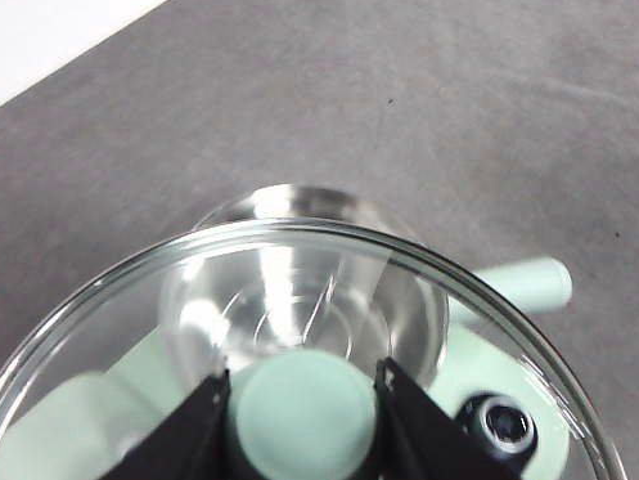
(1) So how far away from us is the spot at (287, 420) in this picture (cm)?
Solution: 10.3 centimeters
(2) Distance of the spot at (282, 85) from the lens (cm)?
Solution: 60.2 centimeters
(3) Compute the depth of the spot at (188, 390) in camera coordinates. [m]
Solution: 0.171 meters
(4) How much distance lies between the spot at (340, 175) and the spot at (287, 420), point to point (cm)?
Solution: 45.0 centimeters
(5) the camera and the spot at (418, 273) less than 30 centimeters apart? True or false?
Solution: true
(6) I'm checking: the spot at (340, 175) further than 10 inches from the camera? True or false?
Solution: true
